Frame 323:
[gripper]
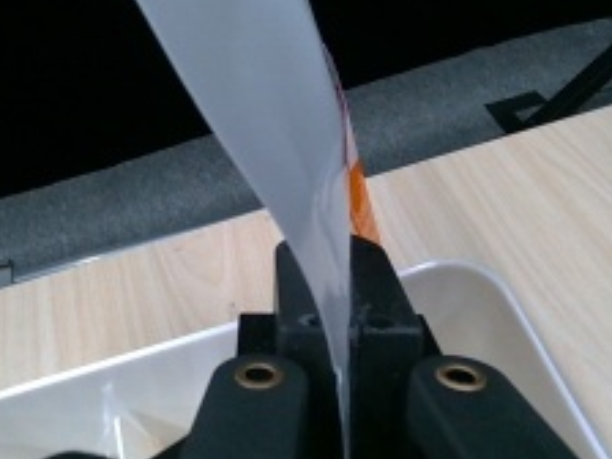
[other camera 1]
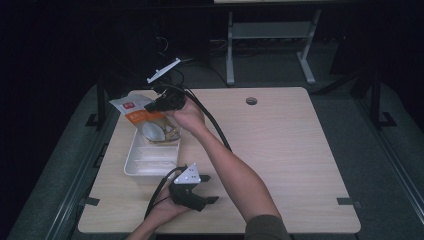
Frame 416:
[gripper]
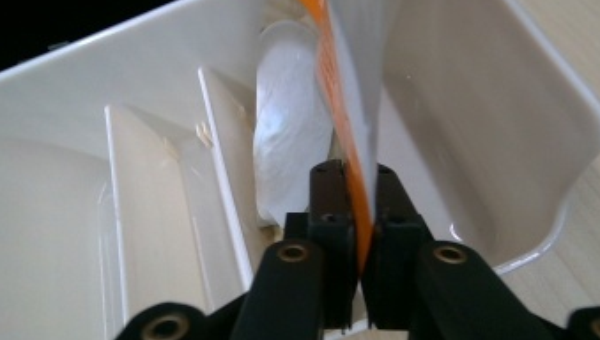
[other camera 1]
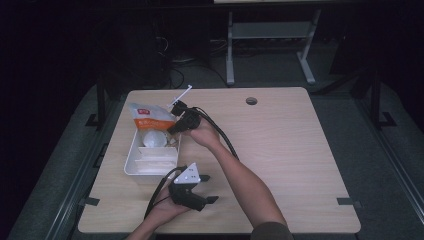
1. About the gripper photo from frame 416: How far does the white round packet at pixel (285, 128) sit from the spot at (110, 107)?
Around 92 millimetres.
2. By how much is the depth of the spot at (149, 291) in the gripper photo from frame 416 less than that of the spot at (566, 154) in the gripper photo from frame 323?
254 millimetres.
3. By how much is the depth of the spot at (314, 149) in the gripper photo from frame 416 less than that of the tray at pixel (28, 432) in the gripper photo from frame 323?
92 millimetres.
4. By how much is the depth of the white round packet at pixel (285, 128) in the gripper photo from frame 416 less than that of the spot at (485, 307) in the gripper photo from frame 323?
96 millimetres.
